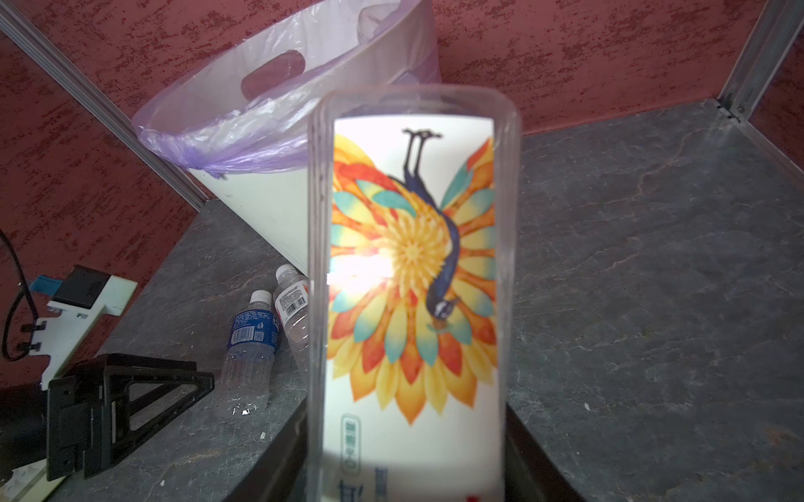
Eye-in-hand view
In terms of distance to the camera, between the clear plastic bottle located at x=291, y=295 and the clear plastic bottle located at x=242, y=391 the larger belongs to the clear plastic bottle located at x=291, y=295.
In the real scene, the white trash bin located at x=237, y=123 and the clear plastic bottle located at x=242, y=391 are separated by 12 inches, point to point.
